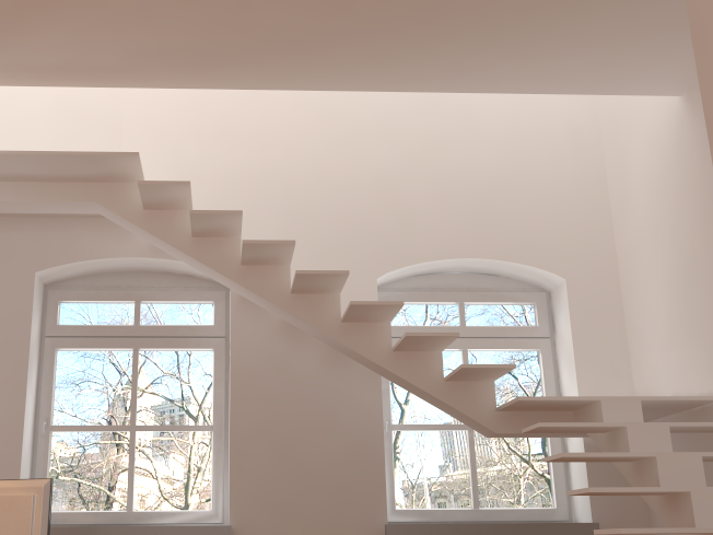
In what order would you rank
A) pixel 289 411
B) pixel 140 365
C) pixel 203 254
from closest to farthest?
1. pixel 203 254
2. pixel 289 411
3. pixel 140 365

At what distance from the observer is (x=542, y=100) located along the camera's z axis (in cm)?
717

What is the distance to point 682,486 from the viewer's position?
15.6 ft

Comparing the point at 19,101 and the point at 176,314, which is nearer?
the point at 19,101

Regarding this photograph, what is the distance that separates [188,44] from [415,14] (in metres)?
1.19

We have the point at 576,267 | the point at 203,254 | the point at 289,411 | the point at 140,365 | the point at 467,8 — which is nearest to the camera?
the point at 467,8

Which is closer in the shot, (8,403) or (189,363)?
(8,403)

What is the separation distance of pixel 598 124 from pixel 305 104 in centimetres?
214

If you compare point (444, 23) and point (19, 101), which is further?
point (19, 101)

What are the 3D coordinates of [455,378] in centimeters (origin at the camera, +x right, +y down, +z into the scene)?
(56, 63, 570)

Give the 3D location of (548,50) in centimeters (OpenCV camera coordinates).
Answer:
(103, -117, 528)

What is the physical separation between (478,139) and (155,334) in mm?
2672

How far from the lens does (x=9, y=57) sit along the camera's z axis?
16.6ft

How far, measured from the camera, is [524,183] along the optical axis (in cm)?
696

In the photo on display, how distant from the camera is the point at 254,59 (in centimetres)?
521

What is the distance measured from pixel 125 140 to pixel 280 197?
1165mm

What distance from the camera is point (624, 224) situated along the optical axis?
6.76 metres

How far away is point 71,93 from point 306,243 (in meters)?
1.99

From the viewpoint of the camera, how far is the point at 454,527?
6.16 meters

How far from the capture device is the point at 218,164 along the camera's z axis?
670cm

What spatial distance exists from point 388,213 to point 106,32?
8.45 feet

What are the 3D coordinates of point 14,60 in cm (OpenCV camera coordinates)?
(-186, -112, 509)

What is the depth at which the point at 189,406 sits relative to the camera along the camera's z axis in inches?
327
